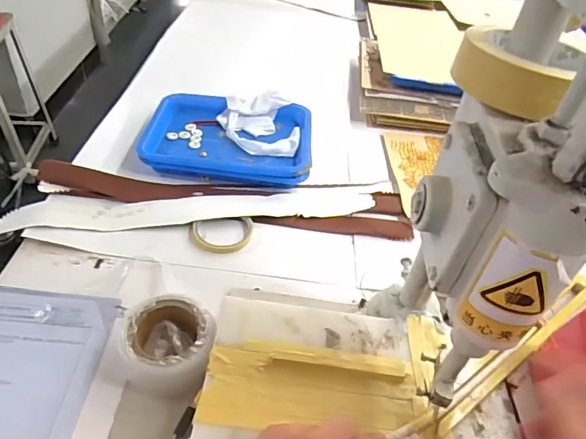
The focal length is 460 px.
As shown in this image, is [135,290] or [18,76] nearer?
[135,290]

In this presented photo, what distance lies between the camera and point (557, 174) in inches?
10.25

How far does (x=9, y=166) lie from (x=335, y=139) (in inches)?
49.23

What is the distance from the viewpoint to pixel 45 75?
172.8 centimetres

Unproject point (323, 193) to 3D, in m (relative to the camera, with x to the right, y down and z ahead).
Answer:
(0.048, -0.043, 0.743)

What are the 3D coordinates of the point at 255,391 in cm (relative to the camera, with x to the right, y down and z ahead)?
(-3.6, 16.3, 43.0)

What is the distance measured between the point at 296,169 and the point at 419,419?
0.42 meters

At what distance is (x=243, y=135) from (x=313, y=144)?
0.13m

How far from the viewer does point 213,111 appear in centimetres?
86.8

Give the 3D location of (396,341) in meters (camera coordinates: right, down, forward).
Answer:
(0.109, 0.130, 0.490)

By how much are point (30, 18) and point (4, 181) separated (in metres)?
0.63

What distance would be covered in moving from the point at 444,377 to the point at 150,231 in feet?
1.41

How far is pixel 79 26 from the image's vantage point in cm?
200.1

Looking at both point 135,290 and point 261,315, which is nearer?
point 261,315

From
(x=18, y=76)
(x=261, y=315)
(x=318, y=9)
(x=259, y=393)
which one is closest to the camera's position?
(x=259, y=393)

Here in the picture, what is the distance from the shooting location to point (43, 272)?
564 millimetres

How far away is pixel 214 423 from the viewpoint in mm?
407

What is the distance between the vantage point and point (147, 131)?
2.474 feet

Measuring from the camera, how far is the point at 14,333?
0.50 m

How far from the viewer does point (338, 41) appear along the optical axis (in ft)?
3.94

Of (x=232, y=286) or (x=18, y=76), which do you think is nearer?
(x=232, y=286)

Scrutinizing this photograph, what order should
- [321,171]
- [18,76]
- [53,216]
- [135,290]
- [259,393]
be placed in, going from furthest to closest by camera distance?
[18,76], [321,171], [53,216], [135,290], [259,393]

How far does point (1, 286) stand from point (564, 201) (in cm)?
60.5
